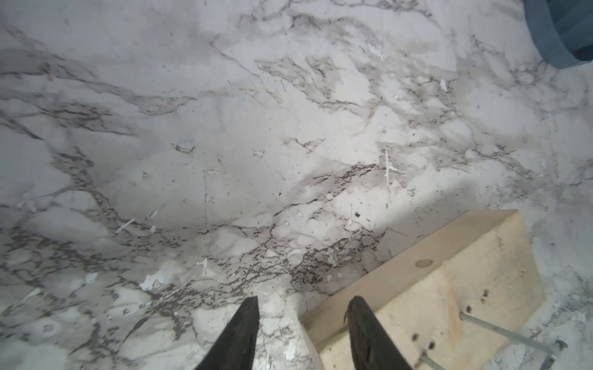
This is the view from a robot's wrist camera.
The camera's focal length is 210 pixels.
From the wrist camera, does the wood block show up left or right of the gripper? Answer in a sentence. Aligning the TCP with the wood block requires a shift to the right.
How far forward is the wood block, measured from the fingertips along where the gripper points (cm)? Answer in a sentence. The gripper's remaining advance to be level with the wood block is 5 cm.
